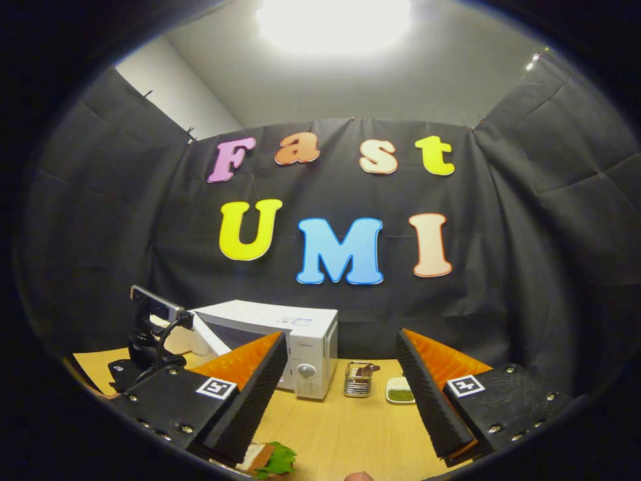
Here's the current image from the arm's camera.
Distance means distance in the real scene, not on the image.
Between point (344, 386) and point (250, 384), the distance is fifty-two centimetres.
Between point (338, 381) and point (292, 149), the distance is one hundred sixteen centimetres.
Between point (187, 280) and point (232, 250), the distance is thirty-three centimetres.
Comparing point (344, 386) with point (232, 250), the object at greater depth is point (232, 250).
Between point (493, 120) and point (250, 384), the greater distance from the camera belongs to point (493, 120).
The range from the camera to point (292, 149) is one hundred four centimetres.
